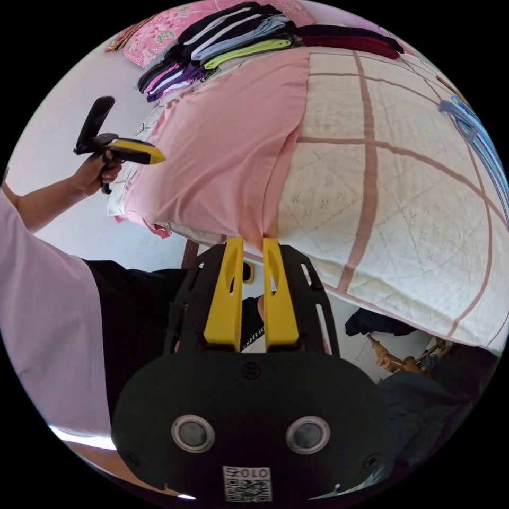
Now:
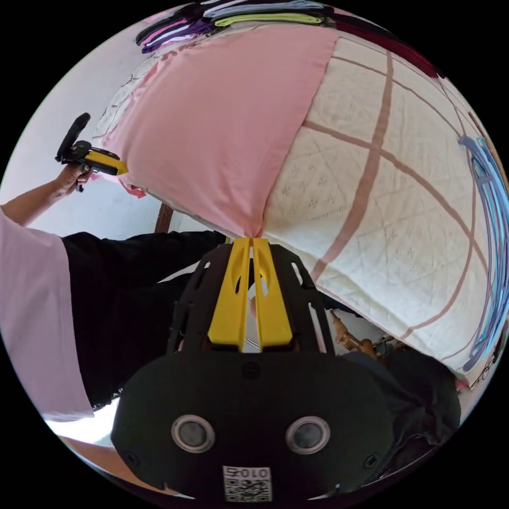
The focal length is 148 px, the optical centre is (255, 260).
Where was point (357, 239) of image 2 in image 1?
[378, 230]
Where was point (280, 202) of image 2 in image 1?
[293, 211]
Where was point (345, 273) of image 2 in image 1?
[376, 275]
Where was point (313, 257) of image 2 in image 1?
[338, 264]
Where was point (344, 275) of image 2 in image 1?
[375, 278]
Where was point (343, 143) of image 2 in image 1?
[340, 146]
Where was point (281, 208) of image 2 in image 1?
[296, 218]
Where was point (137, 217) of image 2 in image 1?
[163, 259]
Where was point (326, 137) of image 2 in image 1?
[323, 145]
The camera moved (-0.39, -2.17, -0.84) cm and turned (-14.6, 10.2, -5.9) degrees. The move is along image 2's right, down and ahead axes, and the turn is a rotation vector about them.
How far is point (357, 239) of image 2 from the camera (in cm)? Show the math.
Match in image 1: (378, 230)
Lens distortion: too large to triangulate
Estimated depth: about 11.2 cm
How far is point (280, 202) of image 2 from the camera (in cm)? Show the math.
Match in image 1: (293, 211)
Lens distortion: small
Without the rotation = (293, 211) rotated by (14.6, -10.2, 5.9) degrees = (276, 170)
Parallax in y = 170 - 202 = -32 px
Pixels from centre = 170 - 260 = -90 px
Depth = (focal length * move down - pixels from centre * move ahead) / parallax = (148 * (-2.17) - (-90) * (-0.84)) / (-32) = (-321.16 - 75.6) / (-32) = -396.76 / (-32) = 12.4 cm
